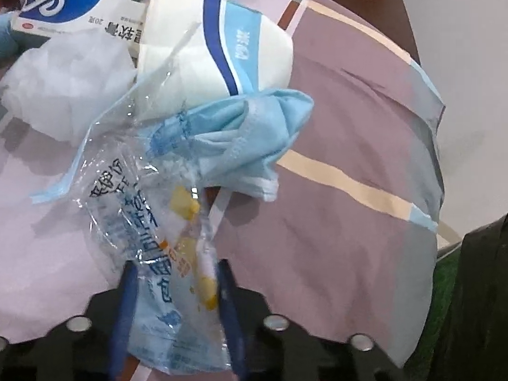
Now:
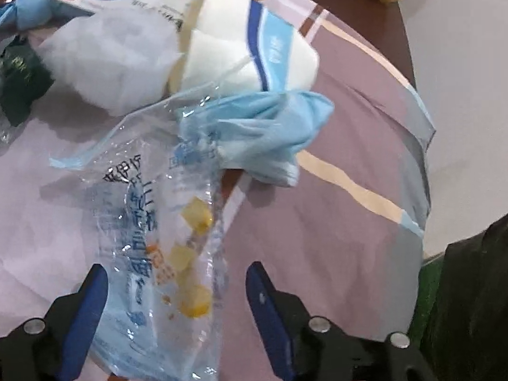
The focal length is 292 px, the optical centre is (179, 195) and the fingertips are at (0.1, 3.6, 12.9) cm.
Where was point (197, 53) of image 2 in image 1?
[148, 68]
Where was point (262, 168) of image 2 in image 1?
[235, 184]
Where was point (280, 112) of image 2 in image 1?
[244, 122]
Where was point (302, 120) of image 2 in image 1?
[272, 127]
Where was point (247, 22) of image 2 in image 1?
[206, 21]
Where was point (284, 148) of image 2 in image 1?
[255, 162]
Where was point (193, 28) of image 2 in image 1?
[141, 41]
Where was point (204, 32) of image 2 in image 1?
[153, 44]
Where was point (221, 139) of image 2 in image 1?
[188, 157]
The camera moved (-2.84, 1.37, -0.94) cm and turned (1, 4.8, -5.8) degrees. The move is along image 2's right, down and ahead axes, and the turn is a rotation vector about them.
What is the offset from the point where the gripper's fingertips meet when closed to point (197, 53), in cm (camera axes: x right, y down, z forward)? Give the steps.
Match in image 1: (148, 68)
Lens distortion: significant, but it mostly cancels in the depth
With the camera's turn undone = (148, 68) rotated by (-1, -4.8, 5.8) degrees = (136, 69)
Parallax in x = 136 - 197 = -61 px
Pixels from centre = 136 - 179 = -43 px
Depth = (focal length * move right - pixels from centre * move ahead) / parallax = (292 * (-2.84) - (-43) * (-0.94)) / (-61) = (-829.28 - 40.42) / (-61) = -869.7 / (-61) = 14.3 cm
Right of the camera ≈ 1.0 cm
Down from the camera ≈ -7.7 cm
From the fingertips = (right, down, depth) - fingertips = (1.0, -7.7, 14.3) - (0.1, 3.6, 12.9) = (0.9, -11.3, 1.4) cm
Would the fingertips close on that exact spot? no
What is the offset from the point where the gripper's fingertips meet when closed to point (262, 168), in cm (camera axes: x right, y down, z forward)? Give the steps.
Match in image 1: (235, 184)
Lens distortion: small
With the camera's turn undone = (235, 184) rotated by (-1, -4.8, 5.8) degrees = (211, 194)
Parallax in x = 211 - 262 = -51 px
Pixels from centre = 211 - 179 = 32 px
Depth = (focal length * move right - pixels from centre * move ahead) / parallax = (292 * (-2.84) - 32 * (-0.94)) / (-51) = (-829.28 - (-30.08)) / (-51) = -799.2 / (-51) = 15.7 cm
Right of the camera = (x - centre x) * depth / focal length = (262 - 179) * 15.7 / 292 = 4.5 cm
Down from the camera = (y - centre y) * depth / focal length = (168 - 195) * 15.7 / 292 = -1.5 cm
From the fingertips = (right, down, depth) - fingertips = (4.5, -1.5, 15.7) - (0.1, 3.6, 12.9) = (4.4, -5.1, 2.8) cm
Would the fingertips close on that exact spot? no
